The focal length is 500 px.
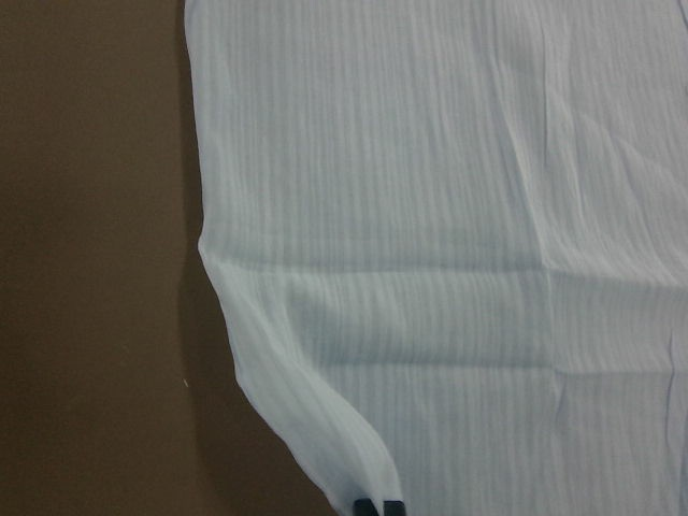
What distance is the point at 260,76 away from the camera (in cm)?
22.3

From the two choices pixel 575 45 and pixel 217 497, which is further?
pixel 575 45

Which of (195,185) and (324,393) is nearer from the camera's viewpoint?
(324,393)

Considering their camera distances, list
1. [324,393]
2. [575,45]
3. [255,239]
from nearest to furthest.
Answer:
[324,393] → [255,239] → [575,45]

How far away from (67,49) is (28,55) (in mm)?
15

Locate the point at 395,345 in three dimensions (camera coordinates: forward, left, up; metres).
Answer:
(0.204, -0.021, -0.035)

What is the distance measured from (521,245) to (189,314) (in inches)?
5.72

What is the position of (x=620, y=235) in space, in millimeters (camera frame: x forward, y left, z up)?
(234, -129, 12)

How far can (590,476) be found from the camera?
0.20m

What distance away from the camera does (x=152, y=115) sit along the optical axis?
21.2cm

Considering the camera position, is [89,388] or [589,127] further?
[589,127]

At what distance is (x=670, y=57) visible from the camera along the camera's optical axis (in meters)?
0.27

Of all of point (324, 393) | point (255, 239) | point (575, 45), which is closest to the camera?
point (324, 393)

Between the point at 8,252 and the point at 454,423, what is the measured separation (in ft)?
0.61

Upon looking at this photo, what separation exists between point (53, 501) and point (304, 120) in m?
0.17

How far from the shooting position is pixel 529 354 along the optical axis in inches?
8.37

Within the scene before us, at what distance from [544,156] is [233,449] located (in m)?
0.19

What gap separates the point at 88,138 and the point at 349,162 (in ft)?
0.36

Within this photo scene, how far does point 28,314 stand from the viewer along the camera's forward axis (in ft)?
0.61

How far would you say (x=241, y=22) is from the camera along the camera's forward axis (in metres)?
0.23

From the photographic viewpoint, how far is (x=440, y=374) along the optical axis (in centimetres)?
20.4

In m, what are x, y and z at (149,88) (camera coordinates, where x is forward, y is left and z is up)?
(0.215, 0.084, 0.074)

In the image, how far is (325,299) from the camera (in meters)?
0.20
